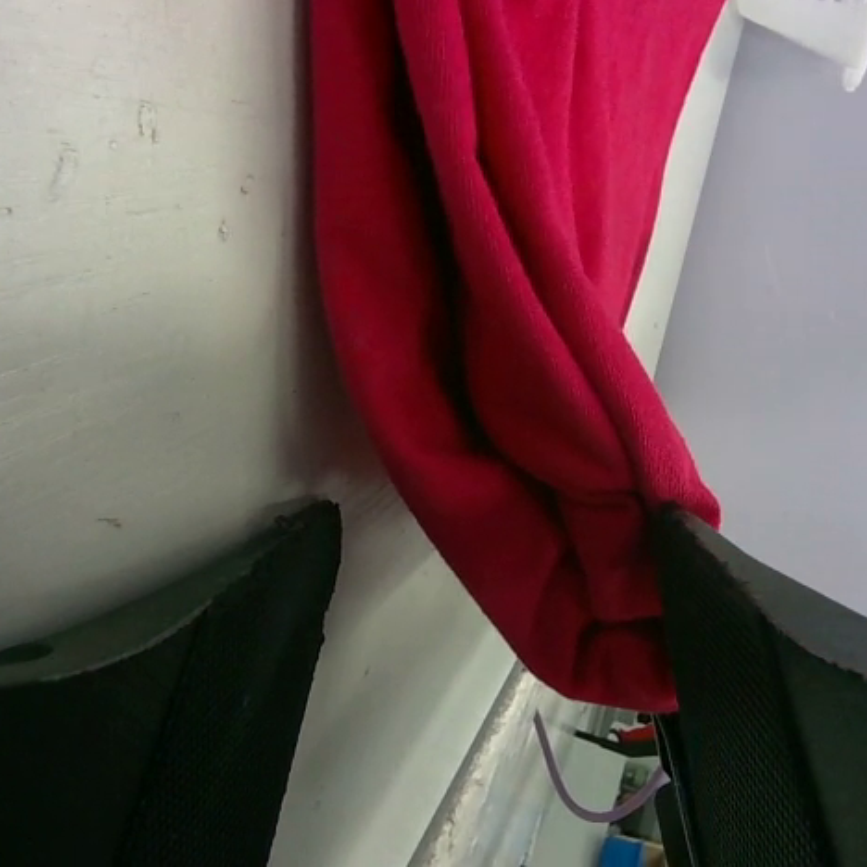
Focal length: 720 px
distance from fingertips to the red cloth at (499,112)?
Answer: I'd put it at 8.2 centimetres.
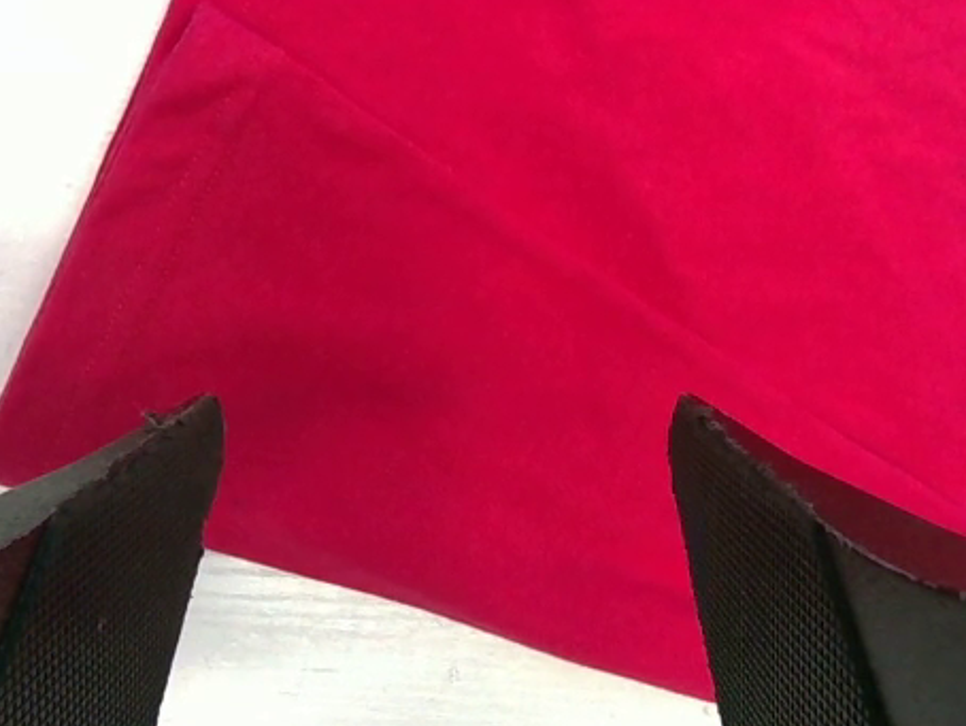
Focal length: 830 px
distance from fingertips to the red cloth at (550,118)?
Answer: I'd put it at 12.4 centimetres.
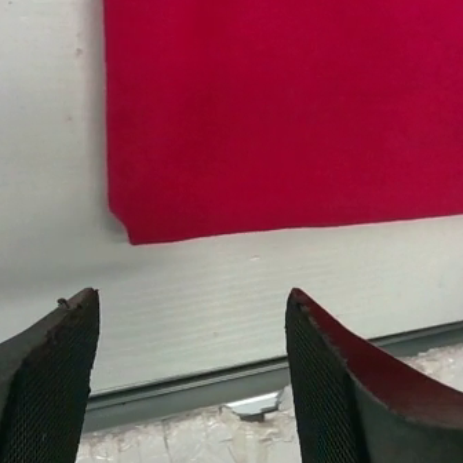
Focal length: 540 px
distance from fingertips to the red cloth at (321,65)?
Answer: I'd put it at 11.3 centimetres.
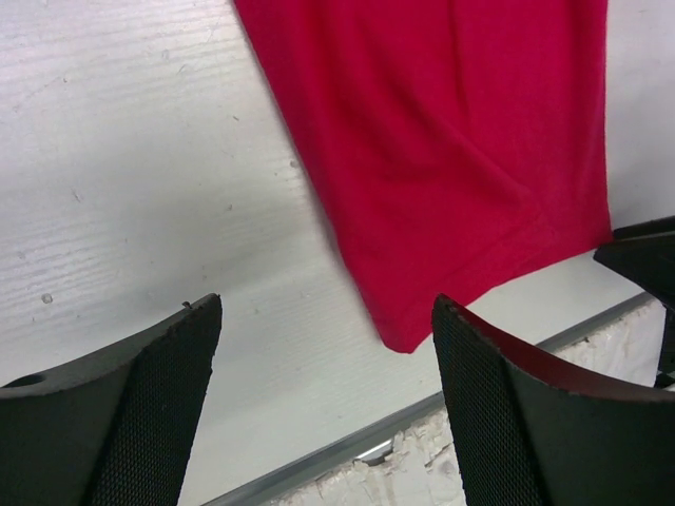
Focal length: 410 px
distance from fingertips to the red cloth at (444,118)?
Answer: I'd put it at 13.0 centimetres.
